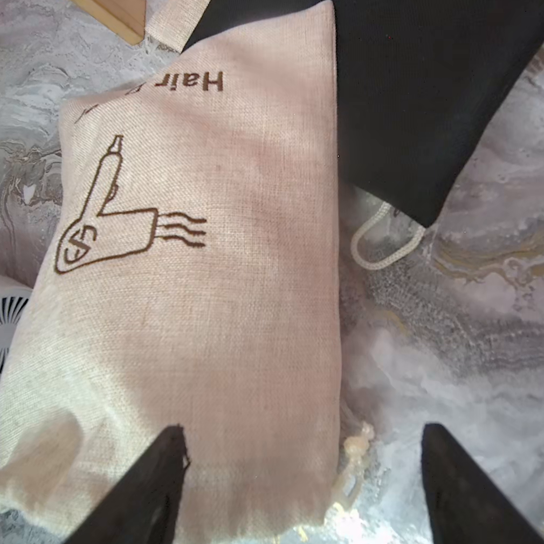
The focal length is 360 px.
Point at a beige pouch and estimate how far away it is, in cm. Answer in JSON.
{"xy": [180, 323], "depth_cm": 13.2}
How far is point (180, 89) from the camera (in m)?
0.182
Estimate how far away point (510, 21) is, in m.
0.139
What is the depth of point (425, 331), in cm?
16.7
